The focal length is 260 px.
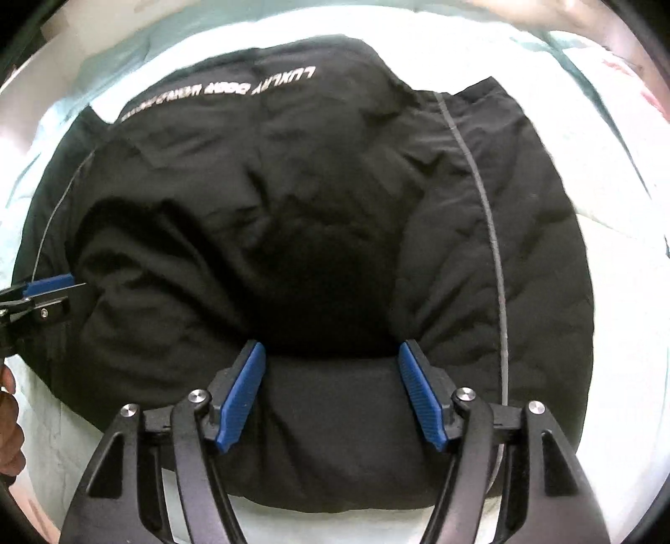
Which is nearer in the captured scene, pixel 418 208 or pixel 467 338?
pixel 467 338

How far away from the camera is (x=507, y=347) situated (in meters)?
0.098

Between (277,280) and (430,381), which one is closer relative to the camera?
(430,381)

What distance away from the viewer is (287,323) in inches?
4.50

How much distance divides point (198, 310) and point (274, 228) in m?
0.053

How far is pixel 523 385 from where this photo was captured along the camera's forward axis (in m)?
0.089

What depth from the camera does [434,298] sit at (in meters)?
0.116

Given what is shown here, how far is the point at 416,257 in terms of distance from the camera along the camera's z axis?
0.399ft

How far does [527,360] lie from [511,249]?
0.058m

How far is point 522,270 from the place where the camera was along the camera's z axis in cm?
10.8

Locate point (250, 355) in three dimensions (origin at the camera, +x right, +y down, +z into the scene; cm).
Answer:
(-3.5, 3.2, 10.1)

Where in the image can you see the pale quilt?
(603,128)

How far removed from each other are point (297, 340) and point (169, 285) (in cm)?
6.8

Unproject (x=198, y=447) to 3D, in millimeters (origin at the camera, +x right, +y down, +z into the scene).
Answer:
(-36, 45, 51)

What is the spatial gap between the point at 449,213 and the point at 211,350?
0.138 m

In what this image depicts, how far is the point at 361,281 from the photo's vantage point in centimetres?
11.5

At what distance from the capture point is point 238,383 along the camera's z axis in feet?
0.271
